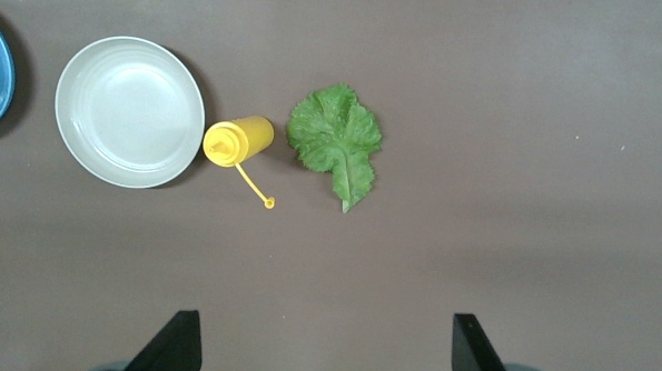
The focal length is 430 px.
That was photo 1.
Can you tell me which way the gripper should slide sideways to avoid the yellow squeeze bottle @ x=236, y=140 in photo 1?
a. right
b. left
a. right

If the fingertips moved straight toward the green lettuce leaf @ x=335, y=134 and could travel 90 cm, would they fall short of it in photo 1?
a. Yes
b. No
b. No

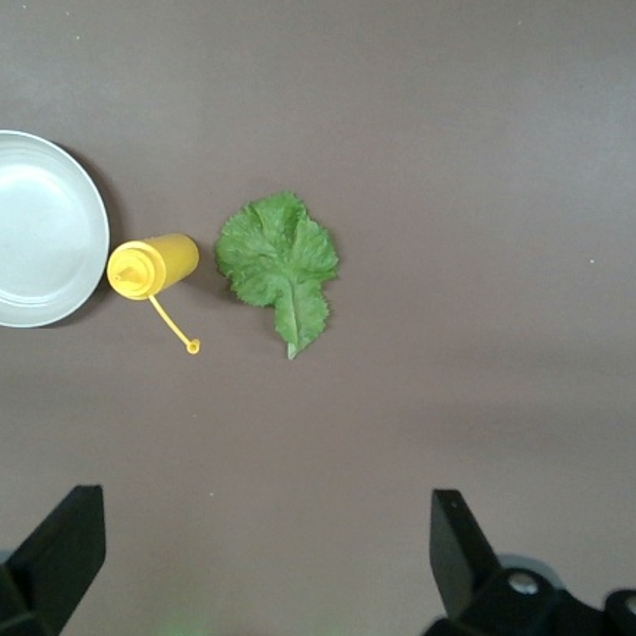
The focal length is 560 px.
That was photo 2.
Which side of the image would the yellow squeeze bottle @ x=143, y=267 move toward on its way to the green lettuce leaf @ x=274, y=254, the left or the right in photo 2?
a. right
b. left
a. right

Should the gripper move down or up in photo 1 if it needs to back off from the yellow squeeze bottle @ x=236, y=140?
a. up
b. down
b. down

